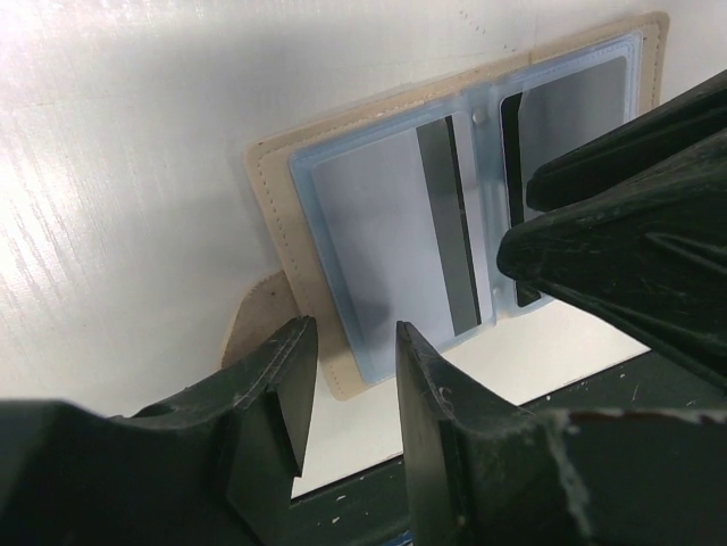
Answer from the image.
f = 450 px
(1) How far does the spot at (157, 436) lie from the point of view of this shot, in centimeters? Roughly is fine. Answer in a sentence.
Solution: I'd say 4 cm.
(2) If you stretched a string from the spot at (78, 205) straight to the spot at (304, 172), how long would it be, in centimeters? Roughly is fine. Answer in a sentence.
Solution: The distance is about 6 cm.
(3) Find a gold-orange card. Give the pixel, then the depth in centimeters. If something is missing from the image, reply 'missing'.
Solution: missing
